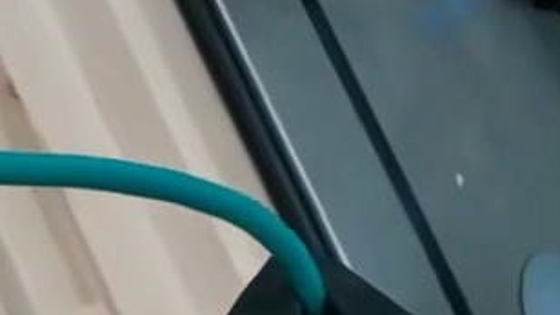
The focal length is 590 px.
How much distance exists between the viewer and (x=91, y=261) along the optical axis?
13.35 inches

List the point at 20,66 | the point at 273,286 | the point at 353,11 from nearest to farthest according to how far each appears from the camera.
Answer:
the point at 273,286 < the point at 20,66 < the point at 353,11

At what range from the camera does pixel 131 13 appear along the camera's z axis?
1.365 ft

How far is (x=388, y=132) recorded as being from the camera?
1824 mm

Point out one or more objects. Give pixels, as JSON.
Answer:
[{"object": "stretch", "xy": [295, 248]}]

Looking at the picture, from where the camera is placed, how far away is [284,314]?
0.078m

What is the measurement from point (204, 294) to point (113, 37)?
0.184 metres

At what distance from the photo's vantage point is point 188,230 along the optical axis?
0.384 metres

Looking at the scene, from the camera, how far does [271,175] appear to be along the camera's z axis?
430 millimetres

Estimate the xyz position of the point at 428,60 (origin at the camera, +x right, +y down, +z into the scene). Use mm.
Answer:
(507, -329, 2076)

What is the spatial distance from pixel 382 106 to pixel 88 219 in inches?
61.88

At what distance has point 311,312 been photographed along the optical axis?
0.281 ft

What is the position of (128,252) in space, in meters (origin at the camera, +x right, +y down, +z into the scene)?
(-0.094, 0.058, 0.354)

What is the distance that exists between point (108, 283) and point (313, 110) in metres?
1.351

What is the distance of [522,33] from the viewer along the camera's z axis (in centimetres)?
256.2

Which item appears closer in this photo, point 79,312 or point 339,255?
point 79,312

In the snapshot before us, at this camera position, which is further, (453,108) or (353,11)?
(453,108)

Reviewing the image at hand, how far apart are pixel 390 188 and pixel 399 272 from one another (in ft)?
0.815
